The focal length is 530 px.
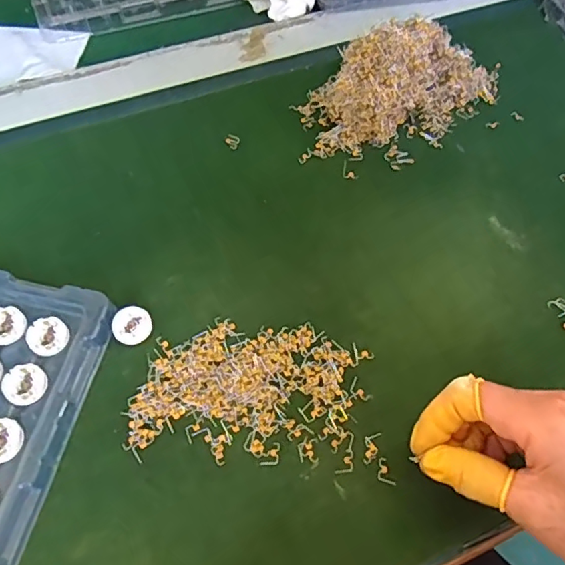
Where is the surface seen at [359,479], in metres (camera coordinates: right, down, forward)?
(0.044, 0.111, 0.303)

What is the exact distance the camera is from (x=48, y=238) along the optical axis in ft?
1.21

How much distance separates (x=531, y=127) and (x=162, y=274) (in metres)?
0.32

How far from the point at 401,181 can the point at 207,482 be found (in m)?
0.25

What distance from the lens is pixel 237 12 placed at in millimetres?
517

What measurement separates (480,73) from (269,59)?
18.2 centimetres

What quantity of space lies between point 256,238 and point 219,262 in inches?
1.27

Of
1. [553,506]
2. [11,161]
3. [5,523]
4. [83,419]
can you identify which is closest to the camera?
[553,506]

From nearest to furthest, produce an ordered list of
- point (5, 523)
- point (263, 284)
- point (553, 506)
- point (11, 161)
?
point (553, 506), point (5, 523), point (263, 284), point (11, 161)

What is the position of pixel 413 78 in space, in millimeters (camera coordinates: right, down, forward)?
(105, -163, 419)

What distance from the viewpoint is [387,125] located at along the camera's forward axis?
413 millimetres

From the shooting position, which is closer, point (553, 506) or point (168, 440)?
point (553, 506)

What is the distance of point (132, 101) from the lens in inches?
17.25

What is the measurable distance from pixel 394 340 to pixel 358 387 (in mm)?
40

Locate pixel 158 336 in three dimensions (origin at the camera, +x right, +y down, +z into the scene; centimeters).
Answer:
(-7.8, 3.4, 33.9)

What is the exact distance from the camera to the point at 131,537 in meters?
0.29

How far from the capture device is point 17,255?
0.36 metres

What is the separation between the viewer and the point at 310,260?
0.37m

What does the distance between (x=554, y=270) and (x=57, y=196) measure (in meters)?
0.36

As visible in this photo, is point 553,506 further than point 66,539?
No

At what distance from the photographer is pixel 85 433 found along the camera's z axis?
12.30 inches

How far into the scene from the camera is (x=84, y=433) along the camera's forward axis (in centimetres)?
31.3

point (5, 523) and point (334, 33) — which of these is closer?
point (5, 523)
